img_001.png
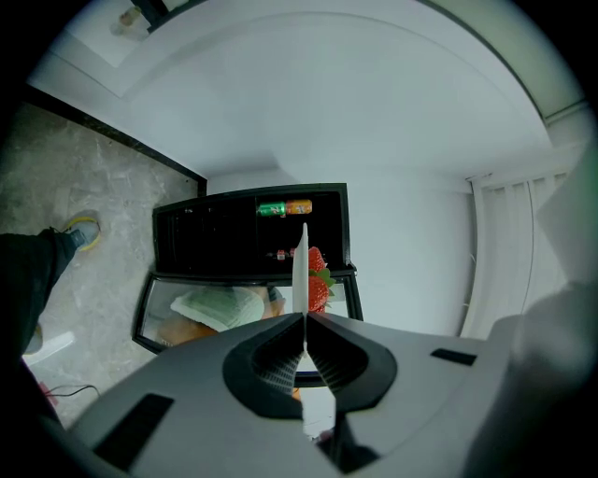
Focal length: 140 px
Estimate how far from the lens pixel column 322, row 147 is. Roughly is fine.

Depth: 0.76 m.

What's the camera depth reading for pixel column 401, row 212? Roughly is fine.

It's 1.01 m away.

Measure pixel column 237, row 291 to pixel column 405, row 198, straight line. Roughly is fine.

It's about 1.43 m.

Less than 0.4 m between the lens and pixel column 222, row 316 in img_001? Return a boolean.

false

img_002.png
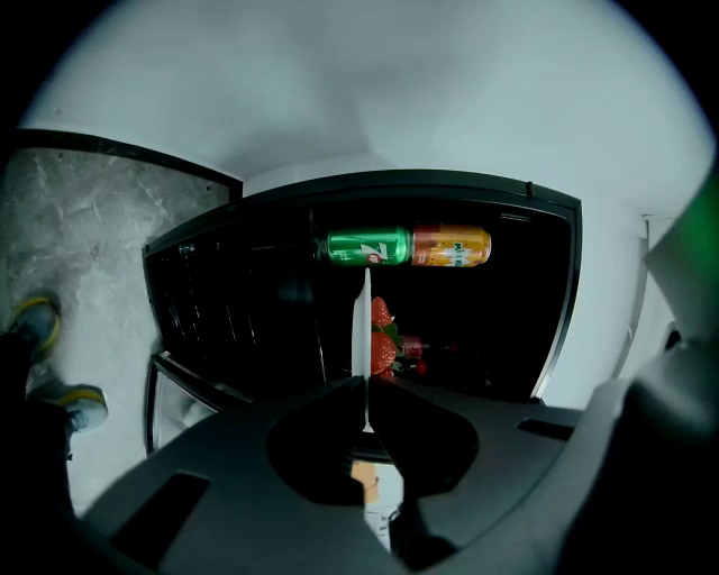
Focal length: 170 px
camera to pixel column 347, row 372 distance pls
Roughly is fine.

Somewhere near 0.28 m.

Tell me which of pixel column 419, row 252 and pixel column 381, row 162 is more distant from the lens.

I think pixel column 381, row 162.

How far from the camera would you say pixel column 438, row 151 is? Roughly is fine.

Close to 0.48 m.

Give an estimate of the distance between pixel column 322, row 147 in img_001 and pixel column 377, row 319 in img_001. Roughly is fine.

About 1.38 m, straight-line.

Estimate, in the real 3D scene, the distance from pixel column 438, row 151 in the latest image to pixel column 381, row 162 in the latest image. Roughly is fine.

About 0.22 m, straight-line.

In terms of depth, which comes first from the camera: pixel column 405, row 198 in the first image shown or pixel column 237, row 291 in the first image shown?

The nearer one is pixel column 237, row 291 in the first image shown.

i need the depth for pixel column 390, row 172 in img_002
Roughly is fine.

The camera is 0.16 m from pixel column 390, row 172 in img_002.

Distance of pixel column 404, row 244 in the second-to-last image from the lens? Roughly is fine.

Estimated at 1.01 m.

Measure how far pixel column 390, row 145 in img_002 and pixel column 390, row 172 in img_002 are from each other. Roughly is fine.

Close to 0.50 m.

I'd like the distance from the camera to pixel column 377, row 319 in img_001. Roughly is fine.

I'd estimate 1.02 m.

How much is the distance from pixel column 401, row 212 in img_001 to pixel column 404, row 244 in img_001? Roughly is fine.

That's roughly 0.26 m.

